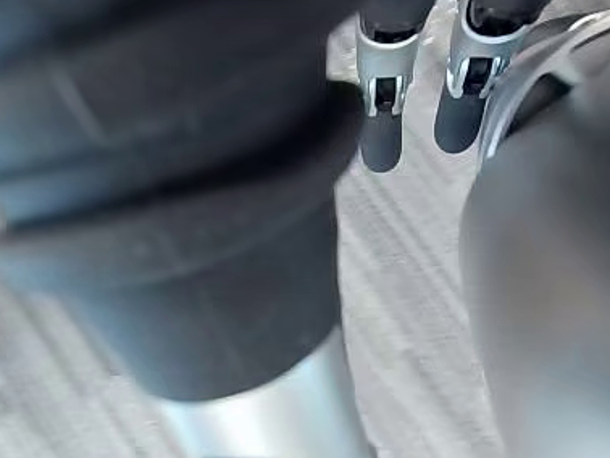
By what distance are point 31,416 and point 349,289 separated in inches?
22.80

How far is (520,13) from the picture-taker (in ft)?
0.436

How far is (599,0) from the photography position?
47.2cm

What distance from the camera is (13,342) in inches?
30.18

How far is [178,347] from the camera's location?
50 millimetres

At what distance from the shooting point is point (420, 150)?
0.537 meters

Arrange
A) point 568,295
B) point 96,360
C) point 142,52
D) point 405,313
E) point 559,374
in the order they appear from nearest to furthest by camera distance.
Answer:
1. point 142,52
2. point 559,374
3. point 568,295
4. point 405,313
5. point 96,360

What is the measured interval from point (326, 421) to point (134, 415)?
734mm

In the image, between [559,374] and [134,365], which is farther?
[559,374]

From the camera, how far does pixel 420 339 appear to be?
0.555 m

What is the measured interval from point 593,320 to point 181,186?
106 millimetres

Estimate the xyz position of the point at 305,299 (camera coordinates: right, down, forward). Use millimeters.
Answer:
(0, 8, 55)

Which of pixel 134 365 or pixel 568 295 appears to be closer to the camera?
pixel 134 365

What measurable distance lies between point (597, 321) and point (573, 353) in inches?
1.38

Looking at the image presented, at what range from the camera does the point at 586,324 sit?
0.370 ft

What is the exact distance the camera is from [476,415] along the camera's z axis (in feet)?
1.779

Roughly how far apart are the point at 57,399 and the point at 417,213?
2.033ft

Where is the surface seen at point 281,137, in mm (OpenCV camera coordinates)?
(-2, -9, 48)

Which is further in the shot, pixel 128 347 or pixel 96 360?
pixel 96 360

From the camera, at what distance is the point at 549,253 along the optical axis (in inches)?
5.09

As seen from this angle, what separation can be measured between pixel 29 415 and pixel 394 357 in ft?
1.991

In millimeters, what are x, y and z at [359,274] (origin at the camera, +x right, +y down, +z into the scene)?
(62, 55, 572)

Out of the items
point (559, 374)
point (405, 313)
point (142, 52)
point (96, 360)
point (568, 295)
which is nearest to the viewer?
point (142, 52)
